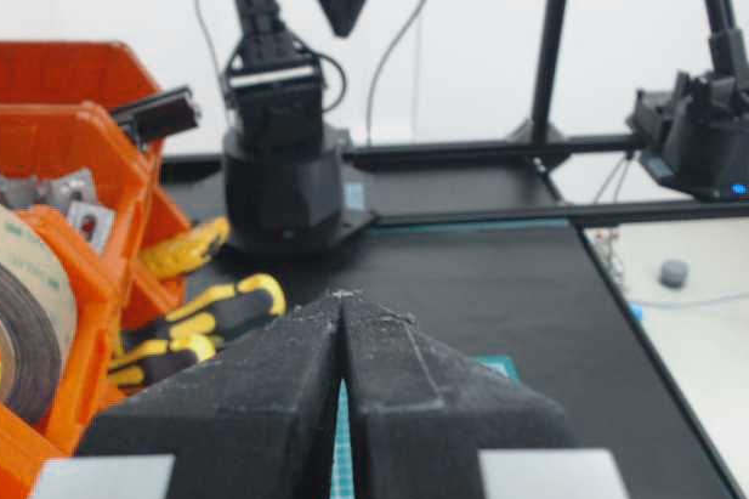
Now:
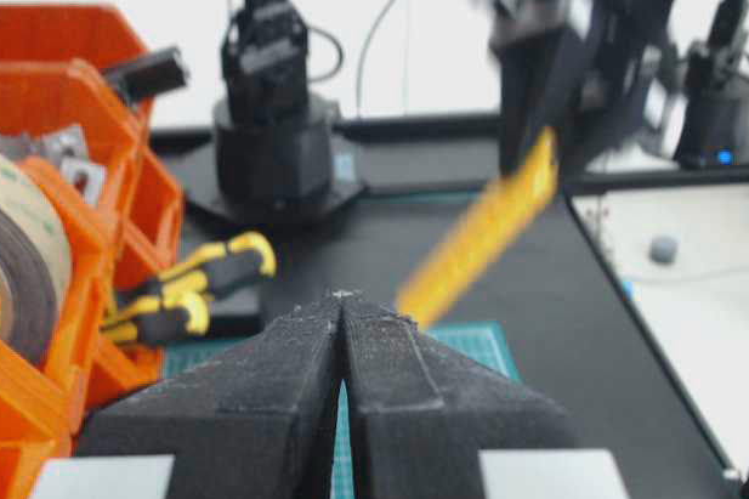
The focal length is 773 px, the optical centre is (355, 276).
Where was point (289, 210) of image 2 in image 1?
[298, 240]
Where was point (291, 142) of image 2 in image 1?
[301, 172]
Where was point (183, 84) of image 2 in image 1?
[195, 125]
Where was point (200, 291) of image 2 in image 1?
[208, 333]
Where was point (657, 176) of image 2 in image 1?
[668, 207]
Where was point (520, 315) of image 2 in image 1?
[531, 350]
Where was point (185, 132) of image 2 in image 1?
[194, 159]
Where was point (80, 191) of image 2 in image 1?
[88, 235]
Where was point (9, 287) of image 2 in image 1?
[11, 344]
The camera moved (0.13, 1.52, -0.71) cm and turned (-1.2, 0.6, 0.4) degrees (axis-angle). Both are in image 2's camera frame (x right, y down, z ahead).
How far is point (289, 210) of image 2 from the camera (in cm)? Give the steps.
In image 1: (298, 240)
Lens distortion: small
With the camera's turn undone = (298, 240) rotated by (1.2, -0.6, -0.4) degrees = (289, 224)
Parallax in y = 224 - 210 = 14 px
Pixels from centre = 224 - 276 = -52 px
Depth = (focal length * move down - pixels from centre * move ahead) / parallax = (773 * 1.52 - (-52) * (-0.71)) / 14 = (1174.96 - 36.92) / 14 = 1138.04 / 14 = 81.3 cm
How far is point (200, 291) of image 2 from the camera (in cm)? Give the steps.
In image 1: (208, 333)
Lens distortion: small
With the camera's turn undone = (208, 333) rotated by (1.2, -0.6, -0.4) degrees = (200, 318)
Parallax in y = 318 - 291 = 27 px
Pixels from centre = 318 - 276 = 42 px
Depth = (focal length * move down - pixels from centre * move ahead) / parallax = (773 * 1.52 - 42 * (-0.71)) / 27 = (1174.96 - (-29.82)) / 27 = 1204.78 / 27 = 44.6 cm
